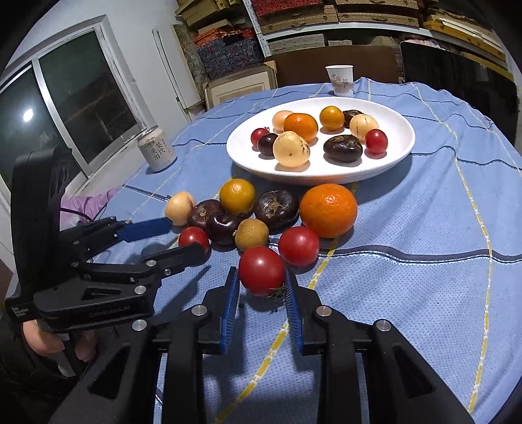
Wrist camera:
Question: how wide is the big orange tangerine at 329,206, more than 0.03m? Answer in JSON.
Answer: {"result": true}

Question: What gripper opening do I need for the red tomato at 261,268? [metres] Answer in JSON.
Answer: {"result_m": 0.028}

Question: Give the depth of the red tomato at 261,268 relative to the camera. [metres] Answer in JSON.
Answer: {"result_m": 0.114}

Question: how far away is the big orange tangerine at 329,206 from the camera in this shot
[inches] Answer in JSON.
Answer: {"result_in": 5.4}

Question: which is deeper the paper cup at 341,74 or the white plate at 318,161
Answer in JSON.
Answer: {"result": "paper cup"}

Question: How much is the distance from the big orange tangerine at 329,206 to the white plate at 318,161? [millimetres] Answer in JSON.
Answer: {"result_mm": 107}

